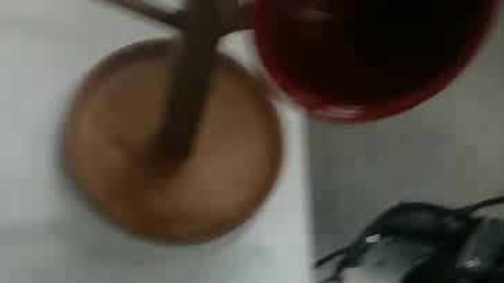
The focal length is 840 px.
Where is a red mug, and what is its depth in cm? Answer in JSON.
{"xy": [369, 20], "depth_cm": 38.6}
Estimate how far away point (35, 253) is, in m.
0.55
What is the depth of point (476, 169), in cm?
130.4
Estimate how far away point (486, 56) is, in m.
1.38
